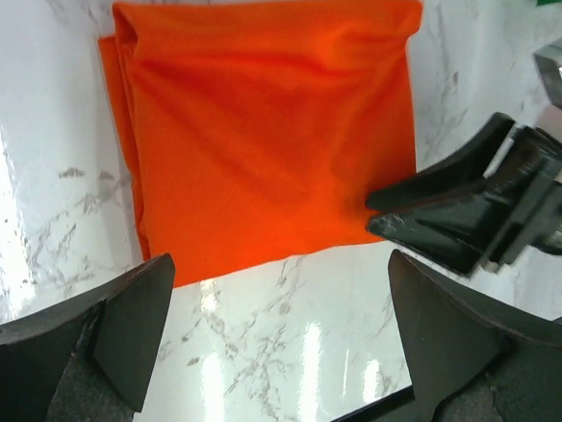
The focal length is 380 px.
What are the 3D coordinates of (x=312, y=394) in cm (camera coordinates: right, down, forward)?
(3.4, 20.0, 40.7)

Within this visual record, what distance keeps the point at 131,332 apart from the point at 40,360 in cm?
4.0

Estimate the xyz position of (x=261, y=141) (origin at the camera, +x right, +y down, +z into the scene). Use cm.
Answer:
(-1.4, -5.0, 26.9)

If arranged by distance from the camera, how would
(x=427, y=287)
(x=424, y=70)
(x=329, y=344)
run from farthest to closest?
(x=329, y=344), (x=424, y=70), (x=427, y=287)

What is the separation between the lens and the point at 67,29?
8.67 inches

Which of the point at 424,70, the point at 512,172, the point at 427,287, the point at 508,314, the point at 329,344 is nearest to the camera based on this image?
the point at 508,314

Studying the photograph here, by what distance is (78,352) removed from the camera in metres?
0.080

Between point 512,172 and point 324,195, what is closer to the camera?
point 512,172

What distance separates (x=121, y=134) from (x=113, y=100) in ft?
0.069

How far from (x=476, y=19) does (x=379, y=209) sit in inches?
9.23

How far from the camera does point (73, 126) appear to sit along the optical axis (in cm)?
23.5

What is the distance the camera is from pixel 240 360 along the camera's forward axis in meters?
0.347

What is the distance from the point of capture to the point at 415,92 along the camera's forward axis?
359 mm

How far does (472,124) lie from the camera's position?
1.349 feet

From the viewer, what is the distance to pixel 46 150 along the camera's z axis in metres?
0.231

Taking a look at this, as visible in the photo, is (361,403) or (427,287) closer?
(427,287)

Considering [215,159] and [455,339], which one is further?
[215,159]

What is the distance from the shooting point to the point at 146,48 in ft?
0.729

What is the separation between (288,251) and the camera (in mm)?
304

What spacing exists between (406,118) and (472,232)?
11.5cm

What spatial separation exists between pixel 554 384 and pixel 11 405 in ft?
0.287

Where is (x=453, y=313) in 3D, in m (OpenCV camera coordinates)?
(0.043, 0.025, 0.092)

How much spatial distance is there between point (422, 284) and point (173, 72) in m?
0.197
